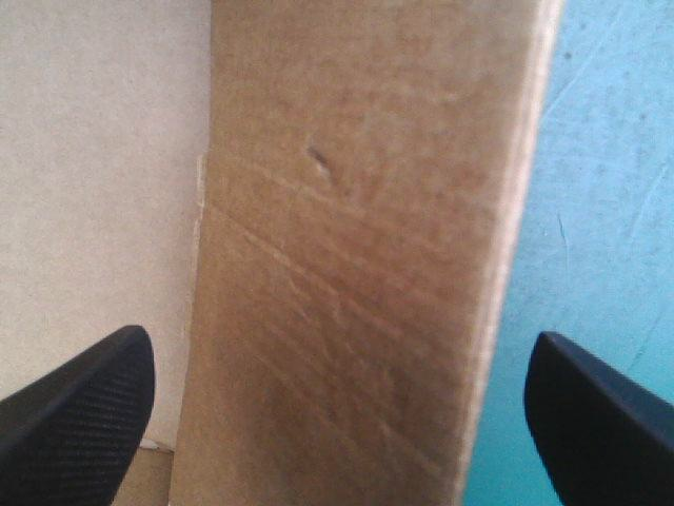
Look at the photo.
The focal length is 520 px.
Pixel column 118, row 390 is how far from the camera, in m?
Approximately 0.104 m.

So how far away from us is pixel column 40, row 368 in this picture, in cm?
Approximately 19.9 cm.

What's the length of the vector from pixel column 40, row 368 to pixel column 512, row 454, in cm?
Approximately 18.1 cm.

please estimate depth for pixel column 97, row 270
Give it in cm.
Approximately 18.9 cm.

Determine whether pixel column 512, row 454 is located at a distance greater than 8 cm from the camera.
Yep.

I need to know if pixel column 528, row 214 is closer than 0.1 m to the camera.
Nope.

